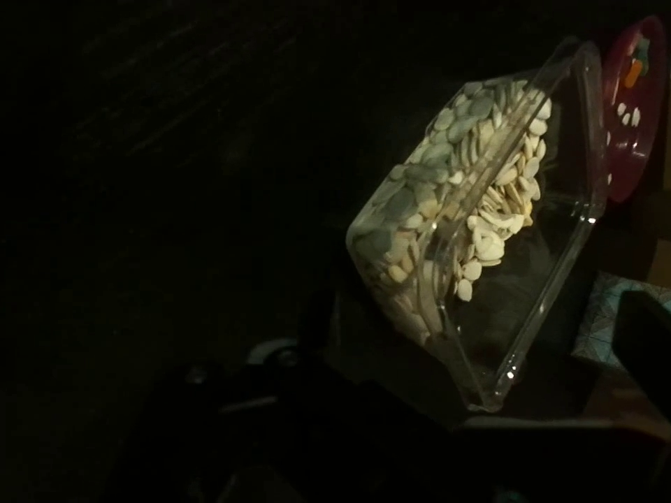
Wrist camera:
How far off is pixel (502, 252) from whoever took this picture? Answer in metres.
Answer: It's roughly 0.321 metres from the lens.
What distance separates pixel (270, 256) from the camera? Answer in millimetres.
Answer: About 231 millimetres from the camera.
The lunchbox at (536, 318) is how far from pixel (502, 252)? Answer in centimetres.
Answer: It comes to 4.7 centimetres.
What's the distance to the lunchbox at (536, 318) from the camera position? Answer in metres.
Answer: Close to 0.300 metres.
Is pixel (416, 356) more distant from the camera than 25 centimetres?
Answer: yes
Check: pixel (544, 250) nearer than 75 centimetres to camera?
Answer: yes
